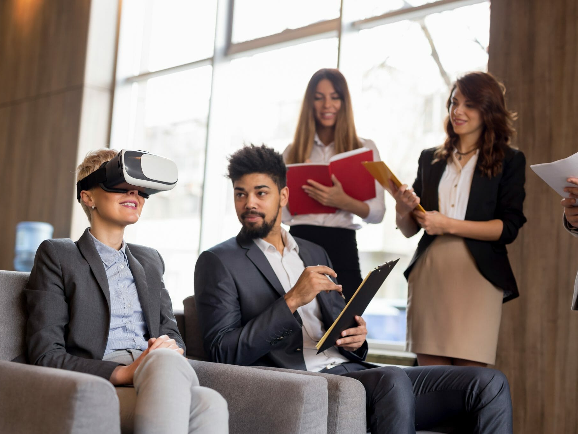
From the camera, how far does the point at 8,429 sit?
4.49 feet

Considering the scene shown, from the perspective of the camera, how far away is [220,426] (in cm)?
147

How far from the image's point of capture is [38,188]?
6.32m

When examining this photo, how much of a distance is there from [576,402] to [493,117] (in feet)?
5.20

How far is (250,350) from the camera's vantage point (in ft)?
6.49

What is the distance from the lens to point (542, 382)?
319 cm

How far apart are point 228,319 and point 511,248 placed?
1.94 metres

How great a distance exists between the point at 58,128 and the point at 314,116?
4090mm

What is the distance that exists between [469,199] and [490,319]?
492 millimetres

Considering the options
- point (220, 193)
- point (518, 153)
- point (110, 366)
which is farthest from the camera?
point (220, 193)

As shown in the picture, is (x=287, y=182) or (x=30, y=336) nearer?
(x=30, y=336)

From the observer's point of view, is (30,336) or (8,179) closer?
(30,336)

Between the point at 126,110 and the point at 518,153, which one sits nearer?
the point at 518,153

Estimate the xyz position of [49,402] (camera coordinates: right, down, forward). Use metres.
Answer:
(-0.50, 0.39, 1.29)

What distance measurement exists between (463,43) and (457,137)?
1.63 meters

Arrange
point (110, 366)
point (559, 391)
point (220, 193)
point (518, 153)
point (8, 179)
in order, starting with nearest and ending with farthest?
point (110, 366) → point (518, 153) → point (559, 391) → point (220, 193) → point (8, 179)

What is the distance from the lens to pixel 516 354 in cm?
329

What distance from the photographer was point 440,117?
13.4ft

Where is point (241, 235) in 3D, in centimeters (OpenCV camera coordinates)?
(-18, 7, 230)

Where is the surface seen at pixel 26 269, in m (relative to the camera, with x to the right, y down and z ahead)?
(-2.72, 0.54, 6.37)

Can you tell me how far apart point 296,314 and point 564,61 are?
223 centimetres

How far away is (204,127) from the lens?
18.0ft

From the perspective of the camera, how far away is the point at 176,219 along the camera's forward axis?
5.57m
